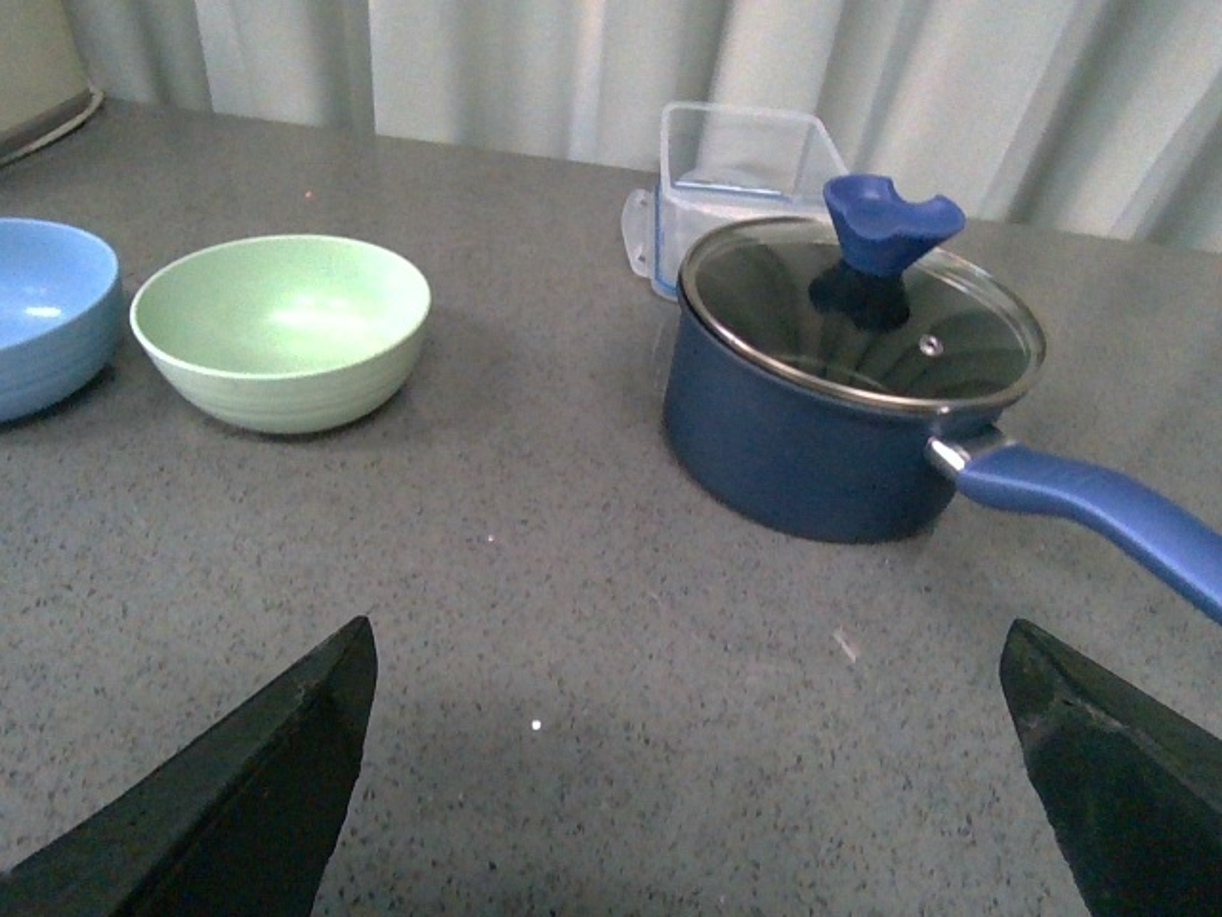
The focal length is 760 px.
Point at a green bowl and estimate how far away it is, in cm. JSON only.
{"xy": [279, 329], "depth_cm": 41.6}
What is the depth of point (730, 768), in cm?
26.4
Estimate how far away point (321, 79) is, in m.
0.69
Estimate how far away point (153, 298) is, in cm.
35.1
